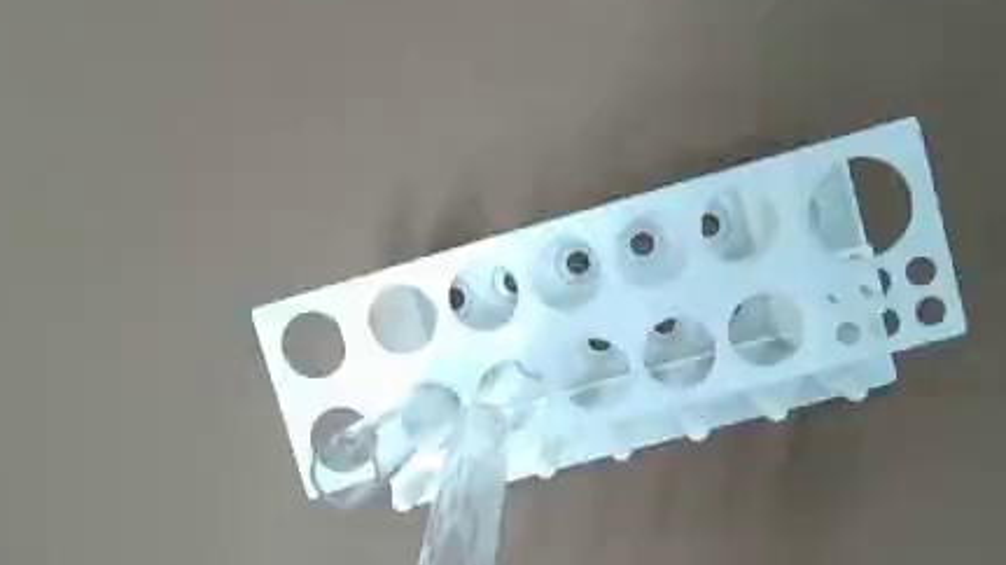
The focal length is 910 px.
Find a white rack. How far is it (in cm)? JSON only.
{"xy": [615, 328], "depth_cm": 29.1}
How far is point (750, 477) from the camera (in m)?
0.388
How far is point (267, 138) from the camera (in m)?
0.391
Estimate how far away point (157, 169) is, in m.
0.399
